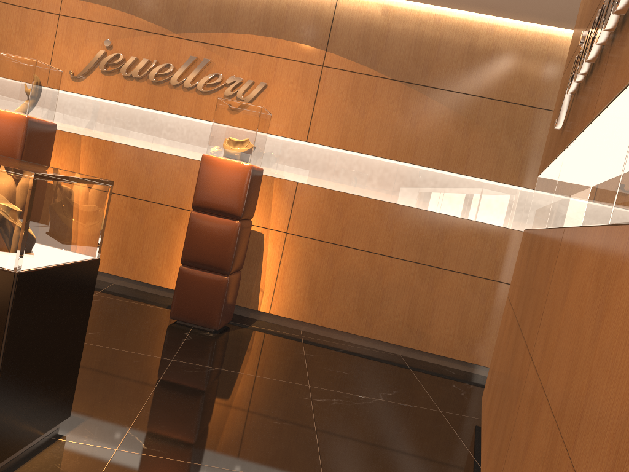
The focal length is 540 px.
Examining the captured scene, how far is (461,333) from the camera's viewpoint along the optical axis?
526 centimetres

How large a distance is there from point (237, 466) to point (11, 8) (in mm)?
5315

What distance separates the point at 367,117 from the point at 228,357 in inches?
103

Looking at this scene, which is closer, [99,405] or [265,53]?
[99,405]

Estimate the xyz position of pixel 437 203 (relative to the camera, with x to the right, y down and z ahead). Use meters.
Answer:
(1.18, -0.32, 5.23)

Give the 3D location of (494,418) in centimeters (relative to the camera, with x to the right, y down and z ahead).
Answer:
(96, 97, 289)

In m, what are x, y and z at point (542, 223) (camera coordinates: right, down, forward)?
(1.22, -0.07, 2.92)

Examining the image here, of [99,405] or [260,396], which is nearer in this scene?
[99,405]

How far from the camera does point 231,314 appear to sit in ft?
16.5

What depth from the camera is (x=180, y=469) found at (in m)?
2.51

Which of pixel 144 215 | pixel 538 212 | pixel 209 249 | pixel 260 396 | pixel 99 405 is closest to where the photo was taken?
pixel 99 405

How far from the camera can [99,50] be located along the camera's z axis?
5.51 meters

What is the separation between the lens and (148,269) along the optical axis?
561 centimetres

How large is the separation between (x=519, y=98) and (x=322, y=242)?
2.30m

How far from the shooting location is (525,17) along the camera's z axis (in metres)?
4.87

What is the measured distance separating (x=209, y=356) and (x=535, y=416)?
288 centimetres

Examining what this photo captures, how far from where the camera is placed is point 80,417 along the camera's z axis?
110 inches

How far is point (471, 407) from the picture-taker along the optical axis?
4.29 metres

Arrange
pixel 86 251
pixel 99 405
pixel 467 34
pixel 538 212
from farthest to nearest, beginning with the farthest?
1. pixel 467 34
2. pixel 538 212
3. pixel 99 405
4. pixel 86 251

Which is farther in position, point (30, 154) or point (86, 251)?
point (30, 154)

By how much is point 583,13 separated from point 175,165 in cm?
380

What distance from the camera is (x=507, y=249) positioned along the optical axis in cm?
517

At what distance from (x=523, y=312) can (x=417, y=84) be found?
3.07 meters
